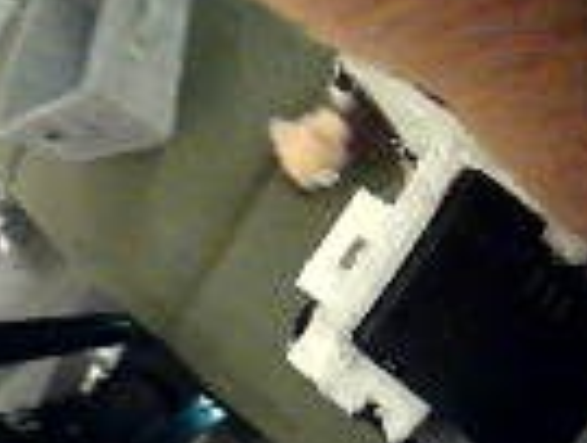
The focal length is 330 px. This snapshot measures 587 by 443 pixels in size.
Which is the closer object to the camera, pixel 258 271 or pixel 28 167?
pixel 258 271

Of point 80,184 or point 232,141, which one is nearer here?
point 232,141

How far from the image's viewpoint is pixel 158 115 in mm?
439

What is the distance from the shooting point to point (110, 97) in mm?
348

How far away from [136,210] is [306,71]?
12.67 inches

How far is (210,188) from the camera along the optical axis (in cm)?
44.9

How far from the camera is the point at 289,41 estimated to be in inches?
18.37

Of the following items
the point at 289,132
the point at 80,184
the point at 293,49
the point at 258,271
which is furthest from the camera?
the point at 80,184

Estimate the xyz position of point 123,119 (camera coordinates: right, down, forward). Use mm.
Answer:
(-215, -144, 394)

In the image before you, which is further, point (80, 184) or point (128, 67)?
point (80, 184)

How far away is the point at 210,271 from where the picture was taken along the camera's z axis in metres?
0.433

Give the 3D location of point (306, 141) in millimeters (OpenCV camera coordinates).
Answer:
(15, -83, 340)

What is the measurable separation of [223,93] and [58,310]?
113.0 cm

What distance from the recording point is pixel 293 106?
44.5 centimetres

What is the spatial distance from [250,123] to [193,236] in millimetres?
176

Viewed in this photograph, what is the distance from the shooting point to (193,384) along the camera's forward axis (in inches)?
19.99

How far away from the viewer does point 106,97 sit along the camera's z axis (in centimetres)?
34.2

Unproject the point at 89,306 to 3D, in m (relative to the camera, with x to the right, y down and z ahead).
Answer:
(-0.452, 0.175, 0.616)

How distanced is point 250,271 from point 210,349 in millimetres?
124

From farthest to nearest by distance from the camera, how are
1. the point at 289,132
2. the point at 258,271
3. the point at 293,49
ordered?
the point at 293,49 > the point at 258,271 > the point at 289,132

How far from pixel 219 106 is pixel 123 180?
0.193 m

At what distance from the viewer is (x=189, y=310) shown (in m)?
0.431

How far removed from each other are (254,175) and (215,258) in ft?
0.405
